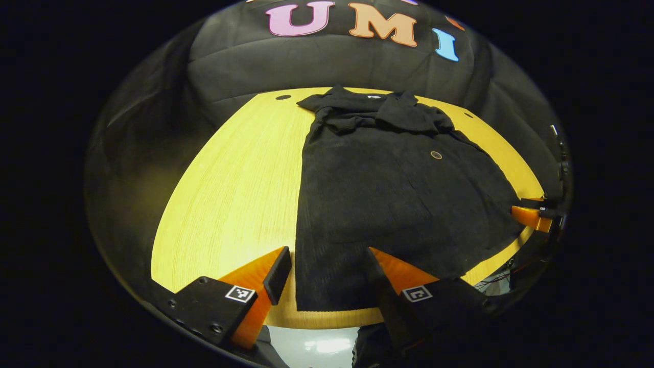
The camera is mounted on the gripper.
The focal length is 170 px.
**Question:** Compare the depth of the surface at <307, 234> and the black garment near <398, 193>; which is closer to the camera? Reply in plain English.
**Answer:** Comparing how far the surface at <307, 234> and the black garment near <398, 193> are from the camera, the nearer is the surface at <307, 234>.

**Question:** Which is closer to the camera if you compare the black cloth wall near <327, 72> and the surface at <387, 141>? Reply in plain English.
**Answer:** Between the black cloth wall near <327, 72> and the surface at <387, 141>, the one closer to the camera is the surface at <387, 141>.

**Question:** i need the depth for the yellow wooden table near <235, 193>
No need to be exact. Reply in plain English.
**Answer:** The range from the camera to the yellow wooden table near <235, 193> is 19 centimetres.

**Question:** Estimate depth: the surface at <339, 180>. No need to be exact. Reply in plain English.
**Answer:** The z-distance from the camera to the surface at <339, 180> is 19 centimetres.

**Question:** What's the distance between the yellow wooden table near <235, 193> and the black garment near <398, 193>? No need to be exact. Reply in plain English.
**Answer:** Between the yellow wooden table near <235, 193> and the black garment near <398, 193>, the distance is 21 centimetres.

